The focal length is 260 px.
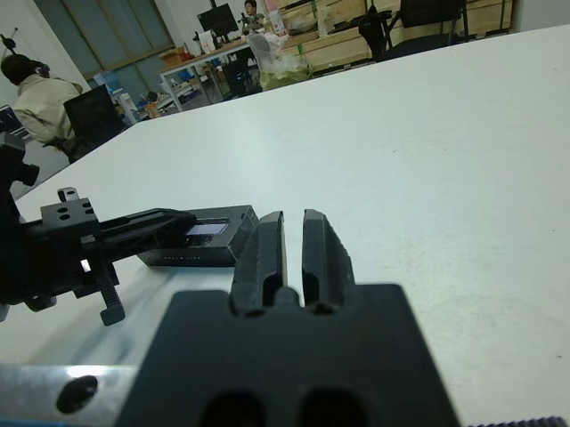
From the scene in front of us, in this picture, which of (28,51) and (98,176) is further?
(28,51)

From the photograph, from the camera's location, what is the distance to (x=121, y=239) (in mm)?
203

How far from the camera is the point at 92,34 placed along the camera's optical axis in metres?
3.492

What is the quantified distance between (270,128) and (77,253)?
0.365 m

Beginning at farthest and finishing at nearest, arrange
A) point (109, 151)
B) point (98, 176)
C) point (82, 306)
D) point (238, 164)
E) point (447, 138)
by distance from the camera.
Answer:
point (109, 151)
point (98, 176)
point (238, 164)
point (447, 138)
point (82, 306)

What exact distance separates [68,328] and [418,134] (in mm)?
400

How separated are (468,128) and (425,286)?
216 millimetres

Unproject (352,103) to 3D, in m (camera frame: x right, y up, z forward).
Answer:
(0.097, 0.210, 0.444)

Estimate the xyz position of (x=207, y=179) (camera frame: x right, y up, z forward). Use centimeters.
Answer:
(-12.6, 7.1, 38.2)

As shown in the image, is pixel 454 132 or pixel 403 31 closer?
pixel 454 132

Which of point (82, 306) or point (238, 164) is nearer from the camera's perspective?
point (82, 306)

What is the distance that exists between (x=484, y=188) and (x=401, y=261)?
3.96 inches

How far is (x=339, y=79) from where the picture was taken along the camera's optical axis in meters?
0.575

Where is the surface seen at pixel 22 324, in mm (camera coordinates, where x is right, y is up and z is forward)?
(-266, -94, 250)

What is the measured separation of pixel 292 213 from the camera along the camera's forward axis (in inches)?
10.26

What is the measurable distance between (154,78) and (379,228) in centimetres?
524.1

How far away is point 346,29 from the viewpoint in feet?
7.436

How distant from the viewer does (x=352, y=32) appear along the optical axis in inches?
87.56

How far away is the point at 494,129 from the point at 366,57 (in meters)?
2.508

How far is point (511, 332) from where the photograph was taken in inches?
5.18

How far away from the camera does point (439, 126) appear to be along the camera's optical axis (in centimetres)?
30.5

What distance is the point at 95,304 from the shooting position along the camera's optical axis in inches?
9.49

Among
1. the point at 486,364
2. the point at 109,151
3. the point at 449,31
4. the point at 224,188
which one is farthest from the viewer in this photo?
the point at 449,31
